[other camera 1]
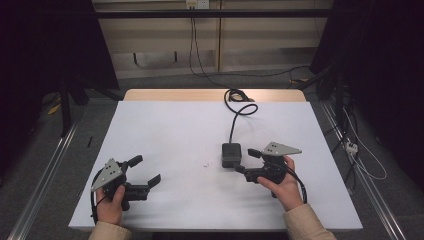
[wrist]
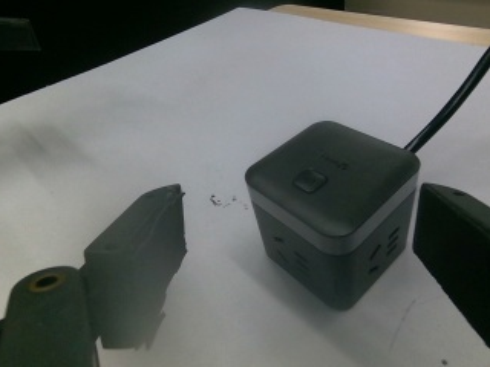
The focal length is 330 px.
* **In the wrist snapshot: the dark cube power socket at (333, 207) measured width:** 8.0 cm
